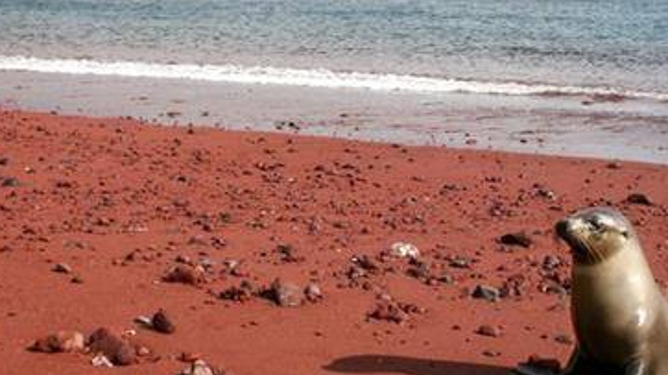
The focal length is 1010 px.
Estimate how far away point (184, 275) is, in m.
8.68
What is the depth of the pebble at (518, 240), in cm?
1084.4
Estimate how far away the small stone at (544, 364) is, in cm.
742.2
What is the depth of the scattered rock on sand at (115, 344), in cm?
686.9
